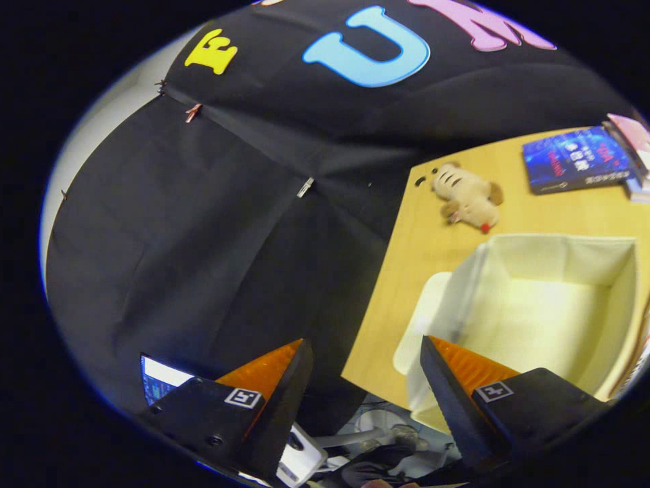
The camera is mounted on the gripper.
distance camera the storage box at (x=536, y=306)
Round it. Answer: 0.21 meters.
distance camera the table at (x=422, y=230)
Round it. Answer: 0.56 meters.
distance camera the plush toy at (x=466, y=196)
Round it. Answer: 0.40 meters.
distance camera the surface at (x=219, y=183)
Round it. Answer: 0.79 meters.
distance camera the surface at (x=235, y=193)
Round it. Answer: 0.81 meters.
distance camera the surface at (x=481, y=150)
Round it. Answer: 0.50 meters.
Is distance camera to the surface at (x=503, y=177) smaller than 0.2 meters? Answer: No.
